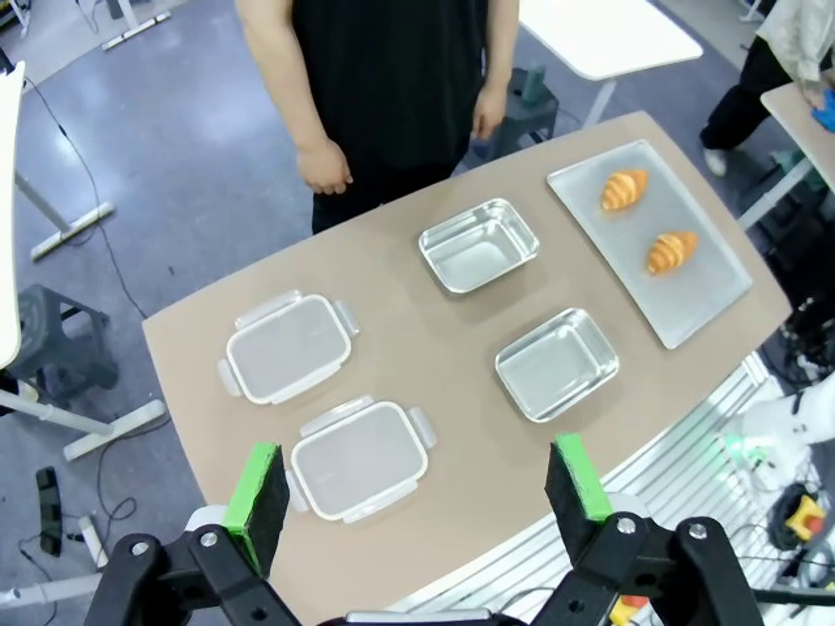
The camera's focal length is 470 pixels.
If the camera image is displayed rotated a half-turn, which side, right or left, would the golden croissant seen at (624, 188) be on relative to the forearm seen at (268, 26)?
Left

Which would you need a bigger bag to carry, the golden croissant or the lid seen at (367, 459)?
The lid

In a NumPy image array indexed as img[row, col] with row 0 at the top, is the row index of the golden croissant smaller than that of the lid?
Yes

Would it be incorrect to say the golden croissant sits farther from the lens than the forearm?
No

For an arm entering from the left edge of the camera's view, which of the forearm or the golden croissant is first in line?
The forearm

If a loop walks image rows from top to bottom, which of the lid or the golden croissant does it hit first?
The golden croissant

